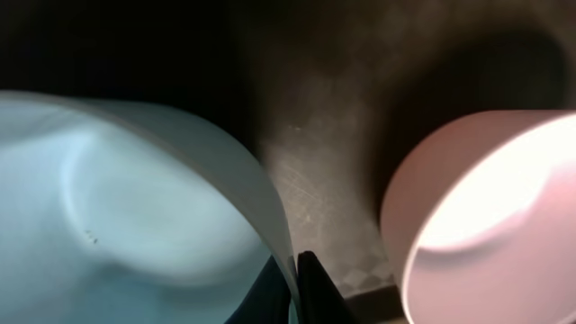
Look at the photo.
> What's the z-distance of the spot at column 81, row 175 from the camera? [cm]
Around 12.0 centimeters.
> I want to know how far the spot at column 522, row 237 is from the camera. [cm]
15.8 centimeters or so.
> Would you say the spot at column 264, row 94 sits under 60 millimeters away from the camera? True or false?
False
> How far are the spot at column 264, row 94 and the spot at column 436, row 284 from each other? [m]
That's roughly 0.131 meters.
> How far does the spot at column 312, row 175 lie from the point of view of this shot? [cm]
Estimated at 14.0 centimeters.
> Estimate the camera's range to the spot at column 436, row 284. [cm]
Somewhere near 15.2 centimeters.
